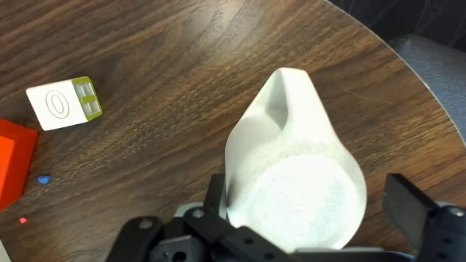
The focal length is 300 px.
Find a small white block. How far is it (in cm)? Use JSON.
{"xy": [64, 104], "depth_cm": 20.5}
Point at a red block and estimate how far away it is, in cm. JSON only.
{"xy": [9, 163], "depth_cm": 21.4}
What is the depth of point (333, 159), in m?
0.14
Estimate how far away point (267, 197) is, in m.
0.14
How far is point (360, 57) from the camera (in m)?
0.24
